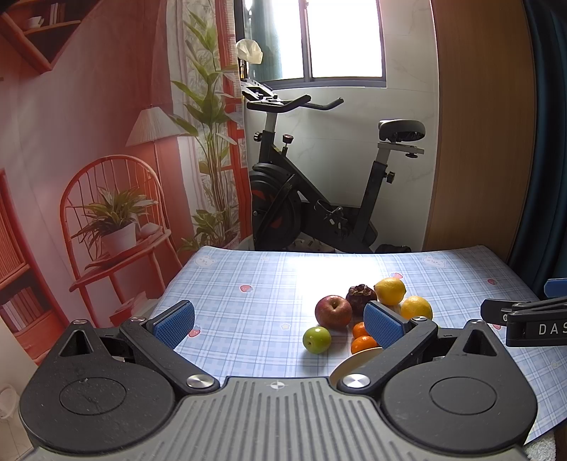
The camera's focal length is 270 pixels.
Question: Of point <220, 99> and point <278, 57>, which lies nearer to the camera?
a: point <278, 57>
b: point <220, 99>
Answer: b

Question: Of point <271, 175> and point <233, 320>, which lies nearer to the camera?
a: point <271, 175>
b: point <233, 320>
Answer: b

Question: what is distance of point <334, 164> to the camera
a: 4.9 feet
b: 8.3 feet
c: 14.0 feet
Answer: a

